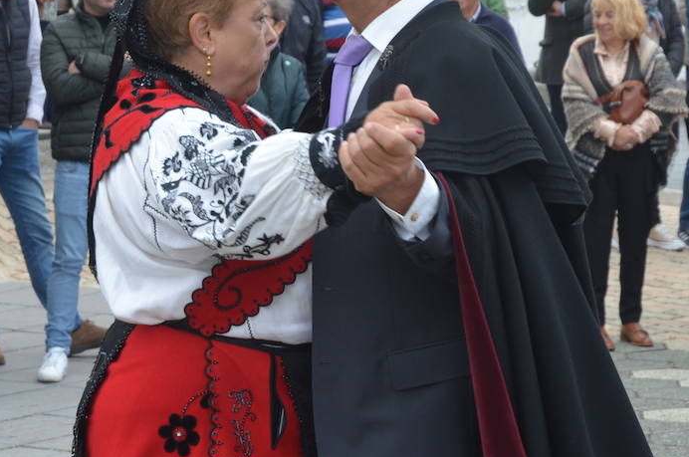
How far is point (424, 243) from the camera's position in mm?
2932

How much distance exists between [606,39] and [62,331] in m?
3.36

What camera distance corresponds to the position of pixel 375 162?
278 cm

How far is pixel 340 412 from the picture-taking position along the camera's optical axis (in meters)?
3.08

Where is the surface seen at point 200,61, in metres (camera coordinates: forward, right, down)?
(3.35, -0.27, -0.32)

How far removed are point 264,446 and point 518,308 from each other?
0.55 metres

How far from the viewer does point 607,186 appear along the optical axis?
31.7ft

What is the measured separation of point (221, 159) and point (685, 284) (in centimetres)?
913

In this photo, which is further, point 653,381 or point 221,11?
point 653,381

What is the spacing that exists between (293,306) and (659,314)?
7791mm

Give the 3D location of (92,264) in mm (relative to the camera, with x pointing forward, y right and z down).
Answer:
(3512, -493, 69)

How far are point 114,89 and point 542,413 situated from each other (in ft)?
3.41

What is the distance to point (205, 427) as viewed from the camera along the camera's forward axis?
10.6 feet

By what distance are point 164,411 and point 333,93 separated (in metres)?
0.70

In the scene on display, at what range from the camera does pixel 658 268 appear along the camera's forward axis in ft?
40.6

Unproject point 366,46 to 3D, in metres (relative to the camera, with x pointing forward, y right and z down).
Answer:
(3.36, 0.04, -0.35)

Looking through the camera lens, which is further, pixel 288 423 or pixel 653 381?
pixel 653 381

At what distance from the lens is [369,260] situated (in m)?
3.09

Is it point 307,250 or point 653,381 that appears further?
point 653,381

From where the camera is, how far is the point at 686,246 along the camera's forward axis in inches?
515

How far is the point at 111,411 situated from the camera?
328 centimetres
